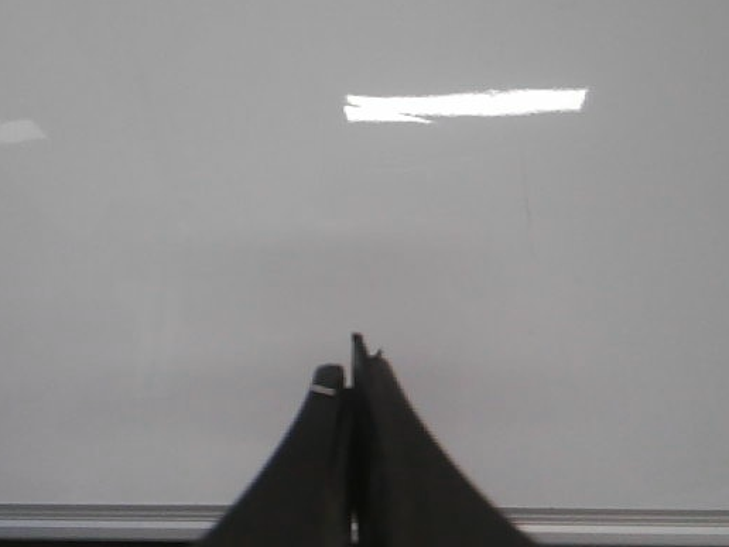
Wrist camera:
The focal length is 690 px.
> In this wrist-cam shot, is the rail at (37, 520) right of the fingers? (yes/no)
No.
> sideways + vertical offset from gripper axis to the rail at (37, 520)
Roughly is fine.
Left 17 centimetres, then down 21 centimetres.
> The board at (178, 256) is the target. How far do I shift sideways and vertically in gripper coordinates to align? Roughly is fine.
Left 9 centimetres, then down 7 centimetres.
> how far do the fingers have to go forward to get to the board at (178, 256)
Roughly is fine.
23 centimetres.
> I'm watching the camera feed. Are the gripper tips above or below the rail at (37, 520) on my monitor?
Above.
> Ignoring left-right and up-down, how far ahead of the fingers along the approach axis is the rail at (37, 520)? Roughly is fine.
20 centimetres.
